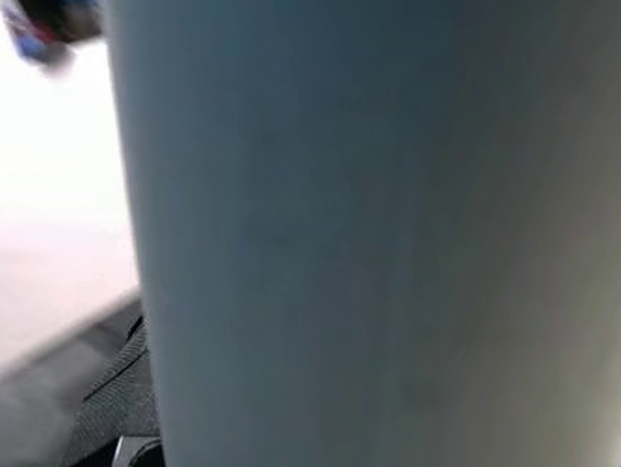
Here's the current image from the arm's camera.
(1) What's the depth to the spot at pixel (x=142, y=443) (inches)? Return JSON.
Solution: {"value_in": 2.5}
(2) Can you tell how far the spot at pixel (x=505, y=146) is from the camera (inches)? Return JSON.
Solution: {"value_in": 1.7}
(3) What's the depth of the spot at pixel (x=225, y=135) in this frame (inches)? Return JSON.
Solution: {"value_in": 1.8}
